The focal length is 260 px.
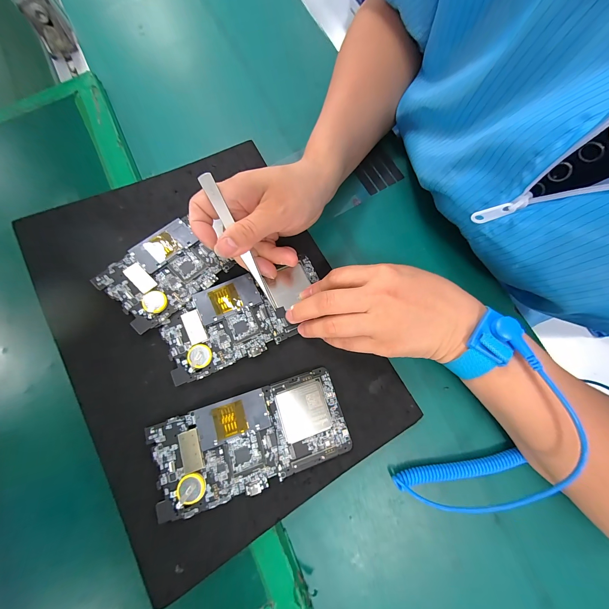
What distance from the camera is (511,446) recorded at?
0.23 metres

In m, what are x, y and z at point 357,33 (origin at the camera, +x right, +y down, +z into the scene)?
(0.052, -0.262, 0.253)

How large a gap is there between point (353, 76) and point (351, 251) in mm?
166

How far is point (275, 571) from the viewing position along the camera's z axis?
0.21m

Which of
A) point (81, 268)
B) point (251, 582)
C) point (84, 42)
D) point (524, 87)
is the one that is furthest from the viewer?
point (84, 42)

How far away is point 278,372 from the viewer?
0.24 m

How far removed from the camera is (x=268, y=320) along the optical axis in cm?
24.7

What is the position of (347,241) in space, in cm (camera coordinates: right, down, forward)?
(4.6, -6.8, 28.4)

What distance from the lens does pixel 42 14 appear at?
1.039 ft

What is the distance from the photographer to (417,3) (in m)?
0.22

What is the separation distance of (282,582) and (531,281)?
305mm

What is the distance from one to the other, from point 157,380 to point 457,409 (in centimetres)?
28.7

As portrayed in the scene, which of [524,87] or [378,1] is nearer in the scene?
[524,87]

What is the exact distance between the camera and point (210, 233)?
21.0 centimetres

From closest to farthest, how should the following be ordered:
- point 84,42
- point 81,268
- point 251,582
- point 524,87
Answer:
point 524,87 → point 251,582 → point 81,268 → point 84,42

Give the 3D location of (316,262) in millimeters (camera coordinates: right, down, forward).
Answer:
(12, -43, 270)

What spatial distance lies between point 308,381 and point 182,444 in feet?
0.36

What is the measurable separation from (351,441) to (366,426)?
1.8 cm

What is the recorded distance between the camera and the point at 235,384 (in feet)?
0.77

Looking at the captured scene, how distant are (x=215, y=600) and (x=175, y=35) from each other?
0.62m

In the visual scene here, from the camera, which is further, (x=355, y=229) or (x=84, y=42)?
(x=84, y=42)

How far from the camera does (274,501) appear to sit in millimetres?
208

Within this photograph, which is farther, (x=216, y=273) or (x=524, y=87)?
(x=216, y=273)
